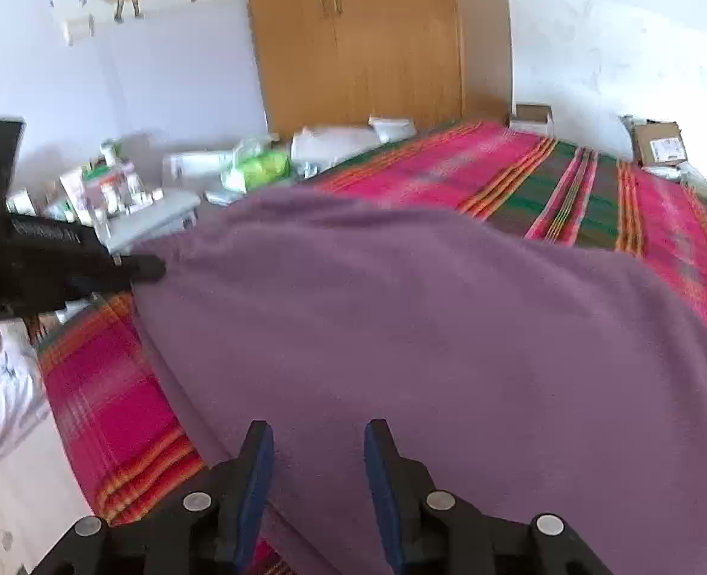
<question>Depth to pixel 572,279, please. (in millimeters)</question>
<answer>Approximately 186 mm.</answer>
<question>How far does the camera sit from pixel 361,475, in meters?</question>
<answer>Looks like 0.116 m.</answer>
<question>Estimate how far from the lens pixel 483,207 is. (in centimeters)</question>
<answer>31.3 cm or so.</answer>
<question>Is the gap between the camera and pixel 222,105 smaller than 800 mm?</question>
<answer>No</answer>
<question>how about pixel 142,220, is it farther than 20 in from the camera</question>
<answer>Yes</answer>
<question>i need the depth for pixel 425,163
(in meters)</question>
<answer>That's 0.422 m.</answer>
